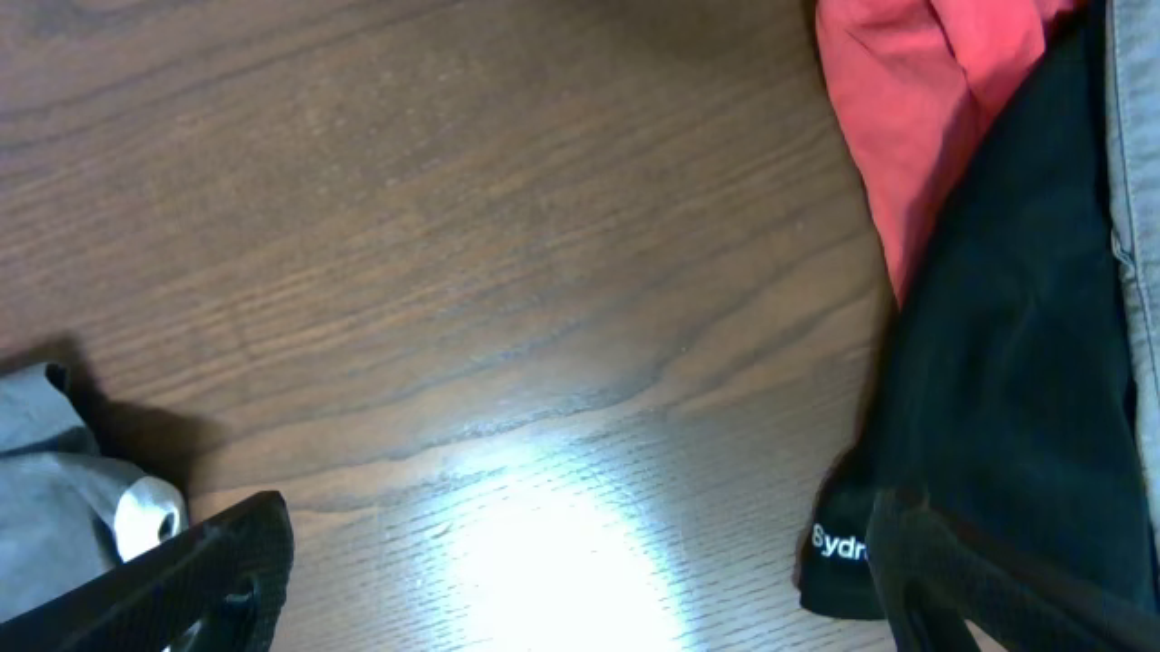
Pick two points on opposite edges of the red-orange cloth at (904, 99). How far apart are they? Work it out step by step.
Real size ≈ 7.3 cm
Edge pixels: (820, 48), (978, 144)
Size in the image = √((978 − 820)² + (144 − 48)²) = 185 px
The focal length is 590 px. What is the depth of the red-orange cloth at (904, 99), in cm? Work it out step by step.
Distance from the camera = focal length × real size ÷ size in the image = 590 × 7.3 ÷ 185 = 23.3 cm
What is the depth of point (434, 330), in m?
0.253
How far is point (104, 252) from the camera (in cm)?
25.2
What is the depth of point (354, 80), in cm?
23.9
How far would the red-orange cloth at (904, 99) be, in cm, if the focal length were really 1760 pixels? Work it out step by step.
Distance from the camera = focal length × real size ÷ size in the image = 1760 × 7.3 ÷ 185 = 69.4 cm
